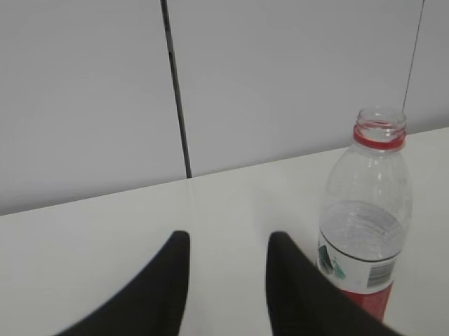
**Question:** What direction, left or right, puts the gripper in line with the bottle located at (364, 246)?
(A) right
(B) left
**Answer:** (A)

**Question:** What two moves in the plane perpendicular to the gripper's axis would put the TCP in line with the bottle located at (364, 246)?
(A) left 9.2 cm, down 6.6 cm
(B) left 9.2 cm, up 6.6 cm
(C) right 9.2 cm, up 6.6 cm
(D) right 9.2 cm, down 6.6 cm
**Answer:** (D)

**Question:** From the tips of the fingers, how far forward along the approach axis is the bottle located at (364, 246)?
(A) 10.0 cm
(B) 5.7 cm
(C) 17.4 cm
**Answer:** (A)

